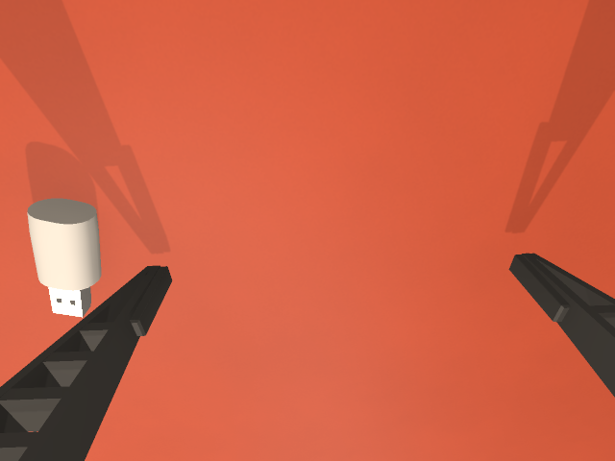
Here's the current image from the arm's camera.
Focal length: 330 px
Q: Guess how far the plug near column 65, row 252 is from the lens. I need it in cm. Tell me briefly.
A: About 8.1 centimetres from the camera.
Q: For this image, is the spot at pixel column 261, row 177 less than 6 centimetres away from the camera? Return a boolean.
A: False
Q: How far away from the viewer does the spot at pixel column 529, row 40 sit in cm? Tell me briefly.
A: 7.1 centimetres, roughly.
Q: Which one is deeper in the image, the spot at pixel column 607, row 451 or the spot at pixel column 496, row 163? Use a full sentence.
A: The more distant is the spot at pixel column 607, row 451.
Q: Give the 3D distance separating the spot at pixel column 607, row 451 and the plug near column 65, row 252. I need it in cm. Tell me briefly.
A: They're about 26.4 centimetres apart.
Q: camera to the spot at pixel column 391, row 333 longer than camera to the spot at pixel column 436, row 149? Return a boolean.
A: True
